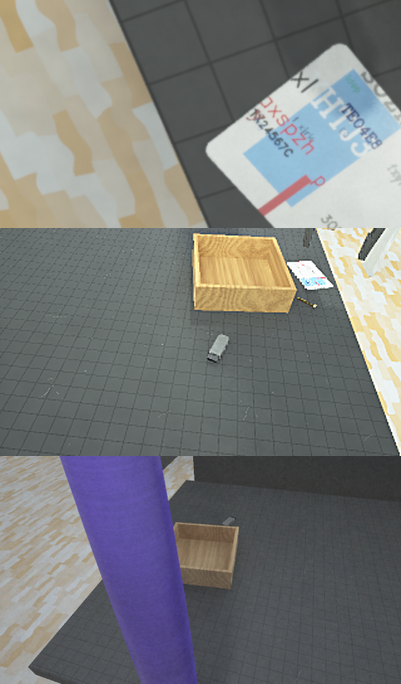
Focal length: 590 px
Input: From the camera, how far is the card at 353,186?
Output: 183 mm
Input: what depth is the surface at 276,127 at
Output: 178 mm
Input: delta depth the surface at 68,24 vs the surface at 380,134?
Output: 925 mm
Input: Which one is deeper in the image, the surface at 91,135 or the surface at 337,63?
Output: the surface at 91,135
Input: How far away from the viewer does the surface at 182,109 sit?
Output: 180 mm
